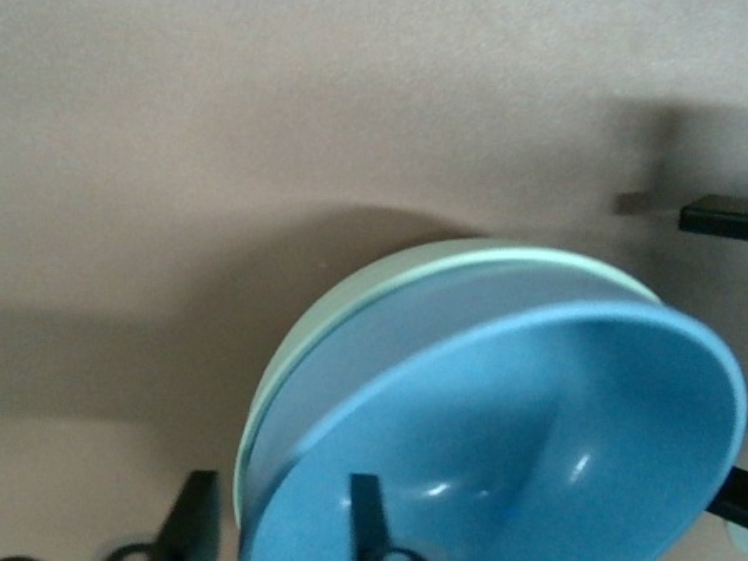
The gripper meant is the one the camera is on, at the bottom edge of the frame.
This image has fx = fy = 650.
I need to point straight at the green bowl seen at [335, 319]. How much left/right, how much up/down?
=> right: 1.3 centimeters, up: 5.4 centimeters
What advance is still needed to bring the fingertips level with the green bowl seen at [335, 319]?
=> 0.6 centimeters
